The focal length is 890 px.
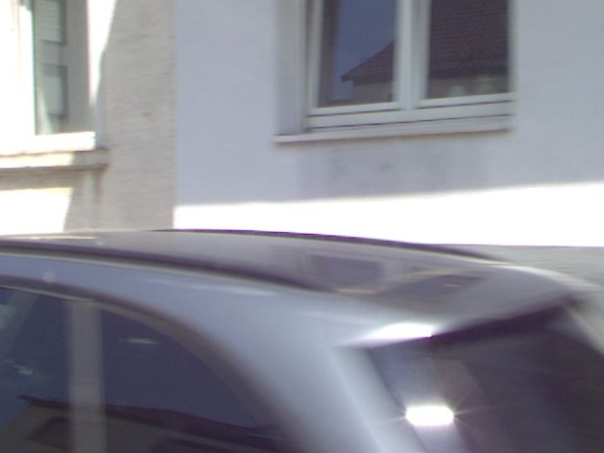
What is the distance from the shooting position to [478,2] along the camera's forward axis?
5.29m

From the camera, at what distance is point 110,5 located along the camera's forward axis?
683 cm

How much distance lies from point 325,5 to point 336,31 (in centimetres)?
115

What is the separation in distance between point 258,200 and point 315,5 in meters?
1.34

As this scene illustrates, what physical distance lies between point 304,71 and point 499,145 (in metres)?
1.60

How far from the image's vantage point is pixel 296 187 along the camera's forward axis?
579 cm

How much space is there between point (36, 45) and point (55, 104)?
56 centimetres

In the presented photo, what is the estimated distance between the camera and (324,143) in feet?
18.5

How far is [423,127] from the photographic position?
5.55 metres

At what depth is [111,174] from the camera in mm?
6879

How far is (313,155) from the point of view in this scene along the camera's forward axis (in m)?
5.71

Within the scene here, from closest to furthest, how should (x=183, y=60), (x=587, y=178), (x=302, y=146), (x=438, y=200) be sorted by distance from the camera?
(x=587, y=178)
(x=438, y=200)
(x=302, y=146)
(x=183, y=60)

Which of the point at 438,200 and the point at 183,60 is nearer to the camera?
the point at 438,200

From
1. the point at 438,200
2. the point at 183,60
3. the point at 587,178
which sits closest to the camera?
the point at 587,178

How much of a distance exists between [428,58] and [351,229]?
1.14 meters

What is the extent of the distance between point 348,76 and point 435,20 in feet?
7.65

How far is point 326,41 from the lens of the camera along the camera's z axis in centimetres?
625

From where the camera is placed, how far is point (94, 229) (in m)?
6.97

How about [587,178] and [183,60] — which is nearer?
[587,178]

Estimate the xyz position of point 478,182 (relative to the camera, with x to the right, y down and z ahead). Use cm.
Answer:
(100, -24, 506)

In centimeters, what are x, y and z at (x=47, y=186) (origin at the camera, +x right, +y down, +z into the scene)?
(-205, -31, 728)

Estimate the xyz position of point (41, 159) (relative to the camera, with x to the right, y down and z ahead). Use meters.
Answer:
(-2.09, -0.51, 7.21)
